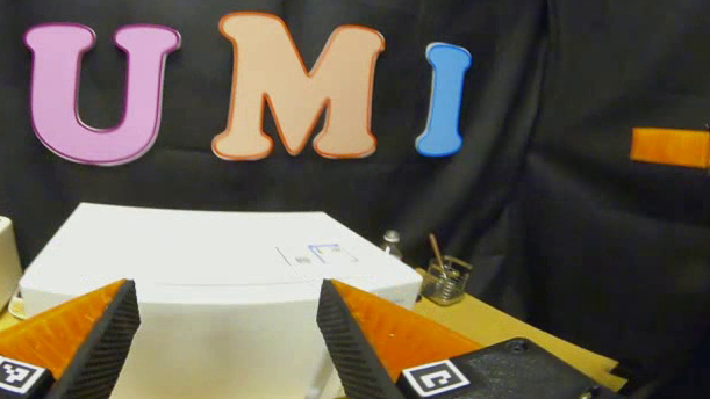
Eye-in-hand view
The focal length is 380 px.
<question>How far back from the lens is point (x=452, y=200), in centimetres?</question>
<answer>I'd say 91.9 centimetres.</answer>
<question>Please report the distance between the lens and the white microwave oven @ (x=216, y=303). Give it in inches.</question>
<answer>It's 11.5 inches away.</answer>
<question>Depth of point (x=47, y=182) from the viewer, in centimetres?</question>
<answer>Close to 53.0 centimetres.</answer>
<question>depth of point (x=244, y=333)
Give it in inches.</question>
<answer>12.5 inches from the camera.</answer>
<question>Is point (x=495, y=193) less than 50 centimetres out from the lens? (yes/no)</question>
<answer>No</answer>
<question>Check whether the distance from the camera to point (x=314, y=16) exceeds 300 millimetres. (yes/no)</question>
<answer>Yes</answer>
